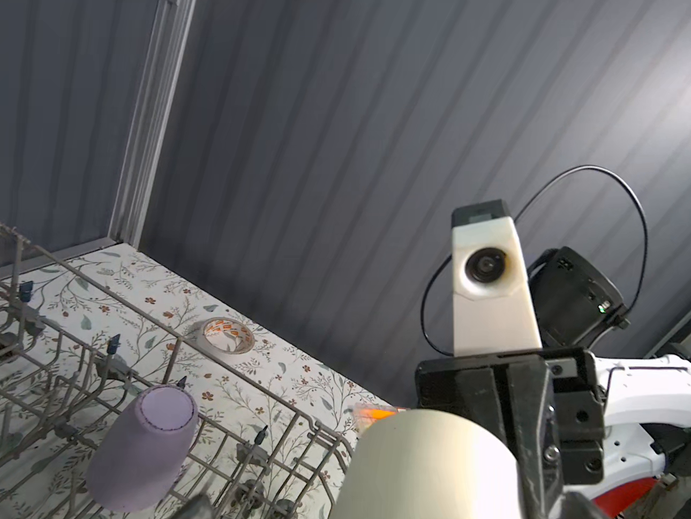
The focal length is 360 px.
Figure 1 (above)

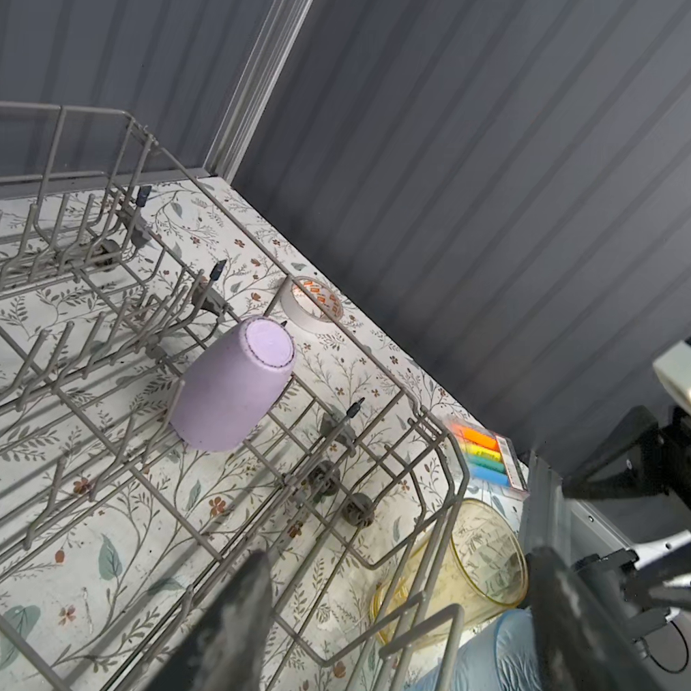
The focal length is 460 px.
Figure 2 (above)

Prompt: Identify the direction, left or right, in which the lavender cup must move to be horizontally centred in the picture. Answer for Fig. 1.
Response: right

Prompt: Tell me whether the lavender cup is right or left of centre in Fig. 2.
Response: left

